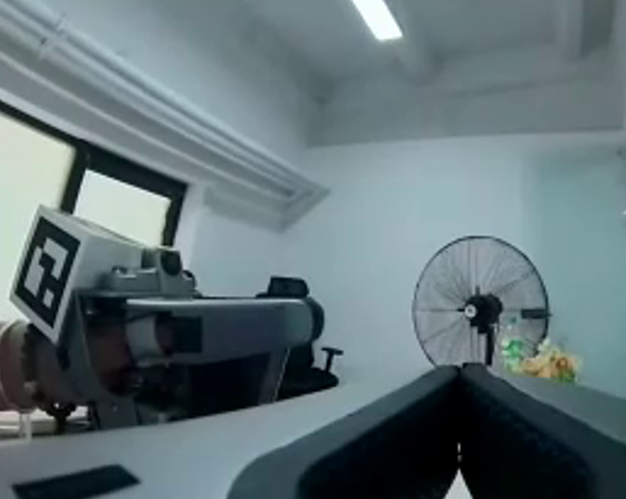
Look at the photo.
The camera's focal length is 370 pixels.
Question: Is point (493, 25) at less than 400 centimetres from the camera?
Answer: yes

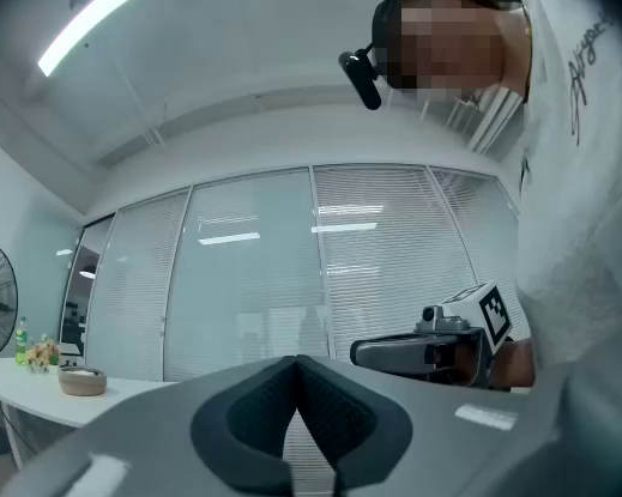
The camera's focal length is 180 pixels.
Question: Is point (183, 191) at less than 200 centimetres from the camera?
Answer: yes

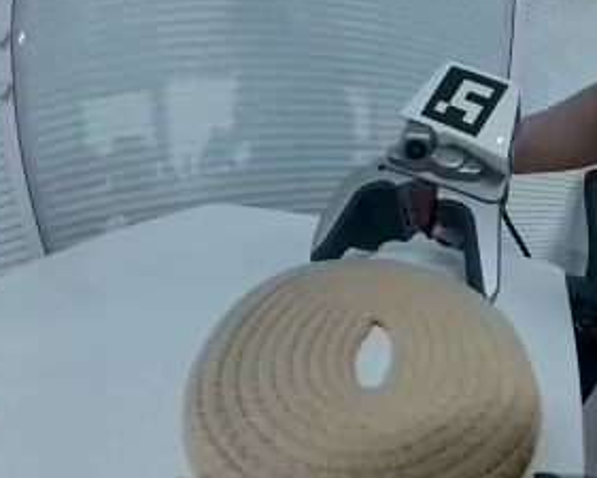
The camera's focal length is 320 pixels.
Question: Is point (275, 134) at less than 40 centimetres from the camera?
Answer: no

